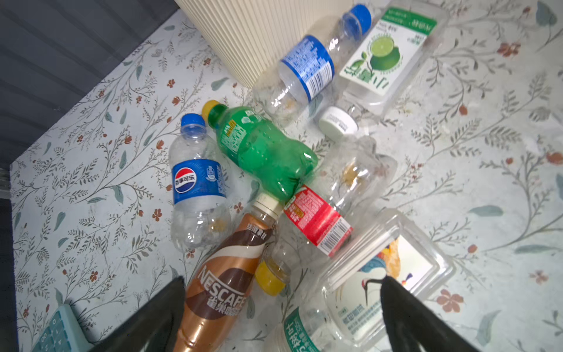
Query: With respect to the gripper's fingertips, which is farther: the brown Nescafe bottle at pixel (222,289) or the green bottle at pixel (262,149)?
Result: the green bottle
Query: Does the gripper undershoot the Pepsi bottle at pixel (198,182) with its fingertips when it advances 2 inches in its pointing direction? Return a boolean.
Result: true
Query: Say right or left: where are the gripper jaws relative to the Pepsi bottle at pixel (198,182) in the photo?
Result: right
Query: When the brown Nescafe bottle at pixel (222,289) is moved to the Pepsi bottle at pixel (198,182), is the motion up or down in the image?
Result: up
